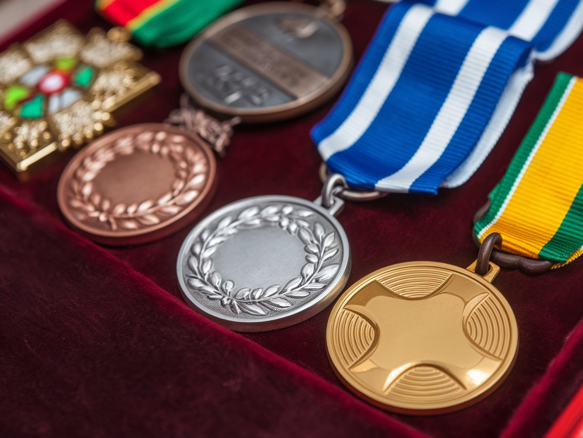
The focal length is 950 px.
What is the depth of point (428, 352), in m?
0.173
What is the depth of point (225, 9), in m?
0.257
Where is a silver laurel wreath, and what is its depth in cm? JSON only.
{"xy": [275, 292], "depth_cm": 18.7}
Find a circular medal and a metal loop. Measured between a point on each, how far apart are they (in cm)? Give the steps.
Circular medal: at (422, 338), depth ≈ 17.5 cm
Metal loop: at (349, 192), depth ≈ 20.5 cm
Difference across the image ≈ 3.0 cm
Depth difference = 20.5 − 17.5 = 3.0 cm
Distance = √(difference across the image² + depth difference²) = √(3.0² + 3.0²) = 4.2 cm
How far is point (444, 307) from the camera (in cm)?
17.8
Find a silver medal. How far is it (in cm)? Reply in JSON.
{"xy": [264, 263], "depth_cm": 19.2}
